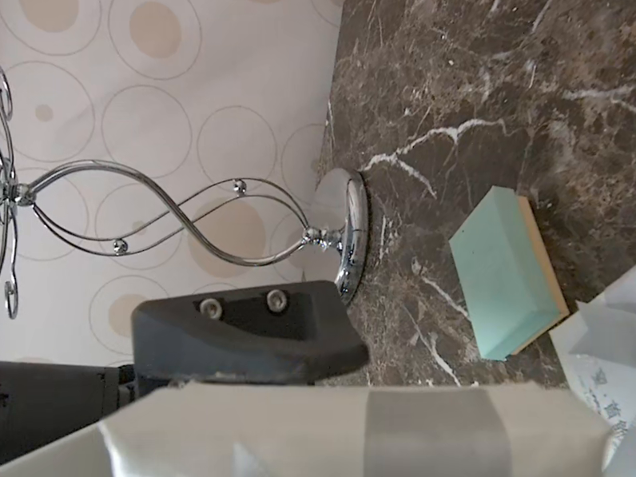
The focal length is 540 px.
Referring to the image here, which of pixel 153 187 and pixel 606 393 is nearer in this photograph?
pixel 606 393

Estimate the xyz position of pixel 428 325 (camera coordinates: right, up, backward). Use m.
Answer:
(0.087, -0.064, -0.409)

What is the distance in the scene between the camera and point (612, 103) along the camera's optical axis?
0.27m

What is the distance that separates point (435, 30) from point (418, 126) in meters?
0.07

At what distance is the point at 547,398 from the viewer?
0.08 metres

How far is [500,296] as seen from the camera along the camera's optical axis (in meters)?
0.29

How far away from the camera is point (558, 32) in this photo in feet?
1.03

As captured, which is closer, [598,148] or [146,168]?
[598,148]

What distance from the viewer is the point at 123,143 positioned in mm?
694

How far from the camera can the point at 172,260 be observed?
726 millimetres

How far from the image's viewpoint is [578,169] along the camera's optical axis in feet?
0.94

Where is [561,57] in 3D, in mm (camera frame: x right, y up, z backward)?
(141, 96, -310)

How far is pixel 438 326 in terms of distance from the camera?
1.301 ft

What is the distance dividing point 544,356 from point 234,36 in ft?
1.85

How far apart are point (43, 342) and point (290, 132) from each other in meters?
0.40

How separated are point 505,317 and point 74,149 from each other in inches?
22.58

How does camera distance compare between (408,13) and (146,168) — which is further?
(146,168)
